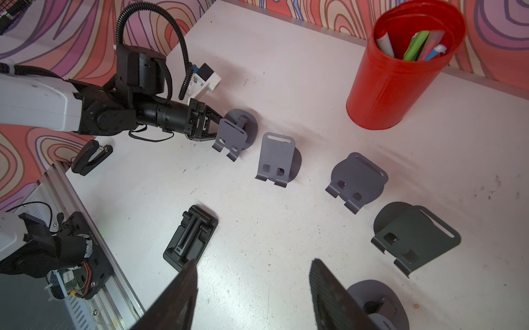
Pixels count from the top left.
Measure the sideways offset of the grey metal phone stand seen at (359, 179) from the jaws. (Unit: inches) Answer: 6 to the right
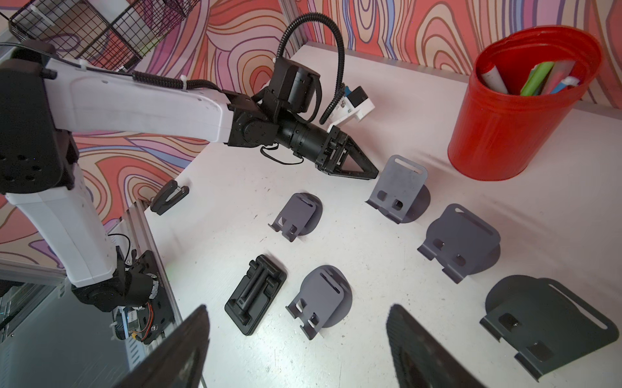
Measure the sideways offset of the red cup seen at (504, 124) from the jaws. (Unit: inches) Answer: 9 to the right
